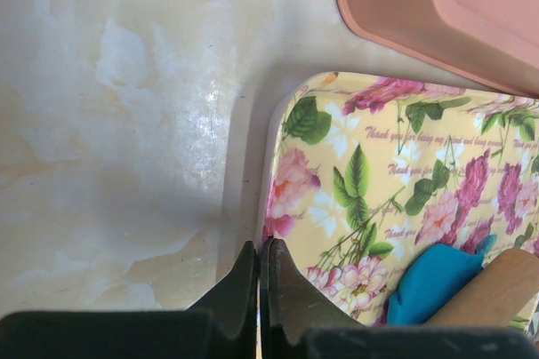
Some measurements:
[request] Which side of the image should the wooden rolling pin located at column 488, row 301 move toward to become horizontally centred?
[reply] Left
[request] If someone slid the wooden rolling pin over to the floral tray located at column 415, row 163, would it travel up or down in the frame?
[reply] Up
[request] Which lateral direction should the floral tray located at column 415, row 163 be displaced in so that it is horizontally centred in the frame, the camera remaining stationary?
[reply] Left
